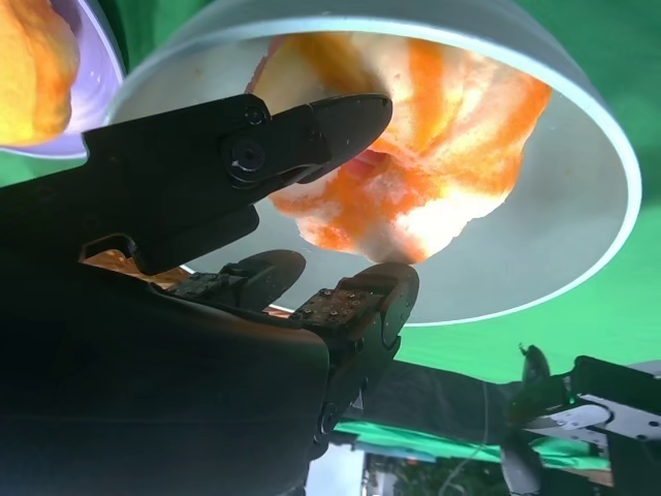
the surface at (x=459, y=380) to the bowl at (x=579, y=226) straight line: 92.7 cm
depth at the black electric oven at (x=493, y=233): black electric oven not visible
